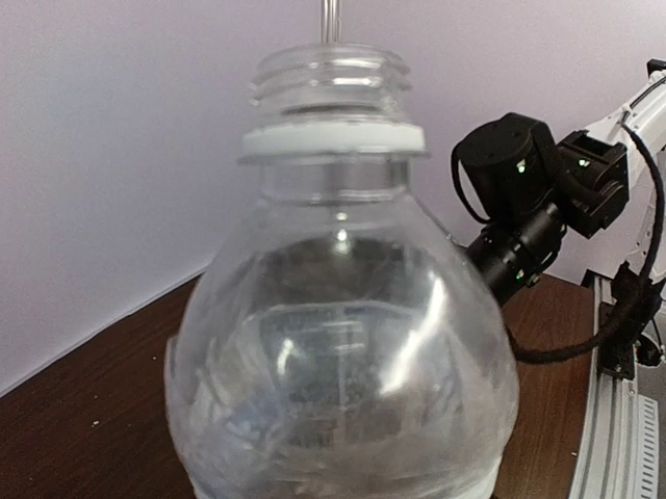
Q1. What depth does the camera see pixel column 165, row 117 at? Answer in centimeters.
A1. 52.2 cm or so.

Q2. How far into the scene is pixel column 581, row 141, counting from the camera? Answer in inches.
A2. Estimated at 10.4 in.

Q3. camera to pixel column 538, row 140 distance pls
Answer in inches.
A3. Close to 8.5 in.

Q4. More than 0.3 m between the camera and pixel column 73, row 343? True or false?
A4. True

